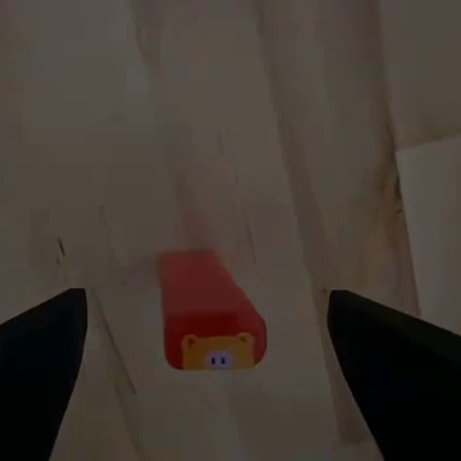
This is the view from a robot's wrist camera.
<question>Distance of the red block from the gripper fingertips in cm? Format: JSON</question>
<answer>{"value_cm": 0.5}</answer>
